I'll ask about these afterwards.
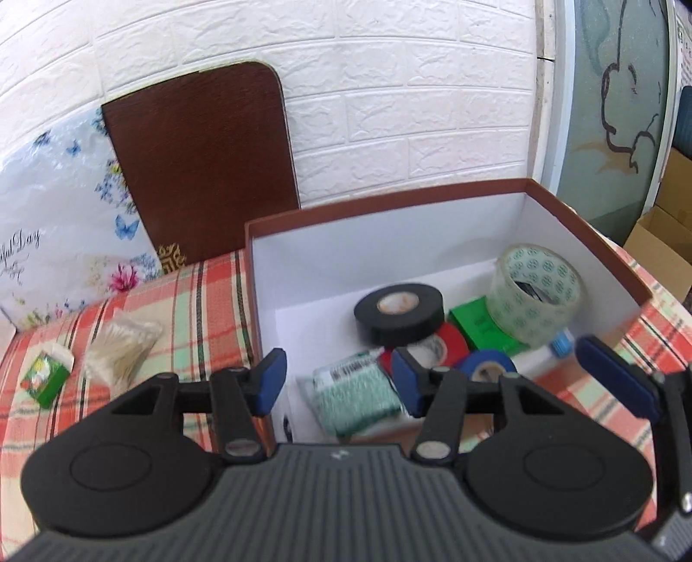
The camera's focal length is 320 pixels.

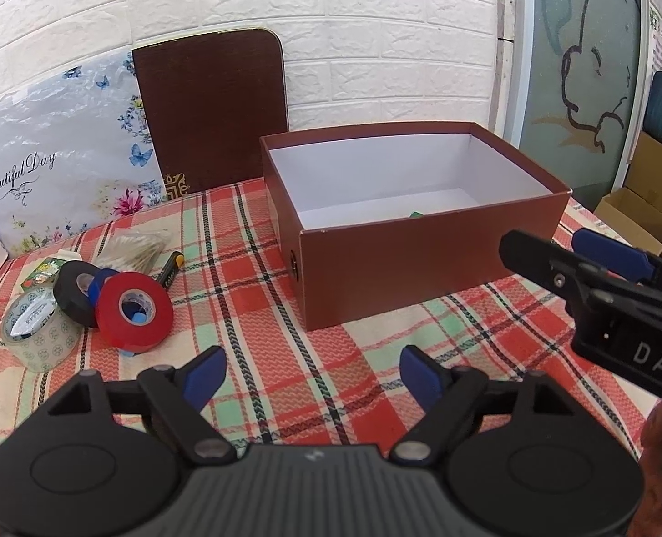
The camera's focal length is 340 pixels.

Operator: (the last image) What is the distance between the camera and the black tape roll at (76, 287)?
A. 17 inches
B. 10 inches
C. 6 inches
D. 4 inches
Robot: B.
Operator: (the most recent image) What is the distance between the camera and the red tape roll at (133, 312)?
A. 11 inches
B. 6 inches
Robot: A.
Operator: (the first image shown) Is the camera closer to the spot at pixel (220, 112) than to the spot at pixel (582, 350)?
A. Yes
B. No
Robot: B.
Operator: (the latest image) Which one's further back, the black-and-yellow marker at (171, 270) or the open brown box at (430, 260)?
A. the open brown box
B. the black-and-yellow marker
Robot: B.
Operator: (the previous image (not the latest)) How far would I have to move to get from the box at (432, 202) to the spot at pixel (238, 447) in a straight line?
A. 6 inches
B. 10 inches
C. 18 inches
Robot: B.
